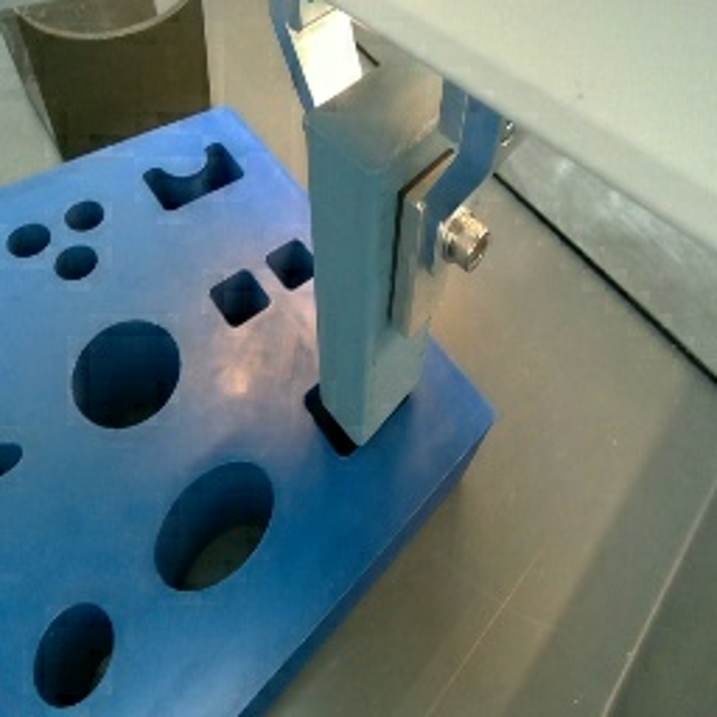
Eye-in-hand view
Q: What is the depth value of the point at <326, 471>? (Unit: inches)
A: 7.0 in.
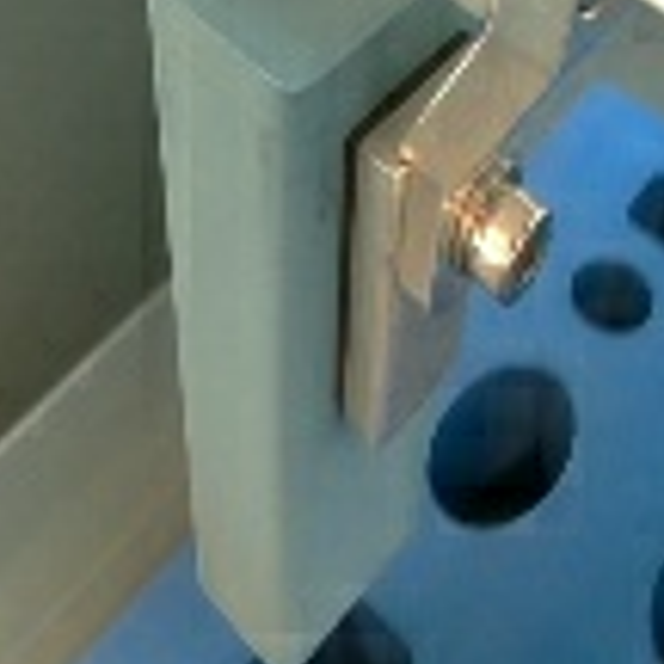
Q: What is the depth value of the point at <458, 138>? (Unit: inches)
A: 4.4 in.
